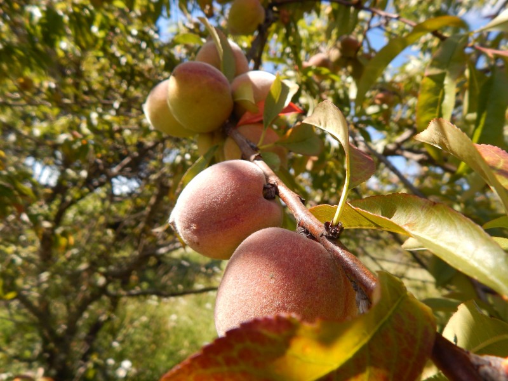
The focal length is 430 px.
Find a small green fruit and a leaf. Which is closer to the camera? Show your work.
Small green fruit: pixel (199, 96), depth ≈ 25.0 cm
Leaf: pixel (397, 49), depth ≈ 31.9 cm
Comparison: 25.0 < 31.9
Answer: small green fruit
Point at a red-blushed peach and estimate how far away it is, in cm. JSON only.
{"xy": [282, 280], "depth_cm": 16.1}
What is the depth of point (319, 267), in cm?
16.3
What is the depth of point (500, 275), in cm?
12.4
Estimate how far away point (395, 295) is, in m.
0.132
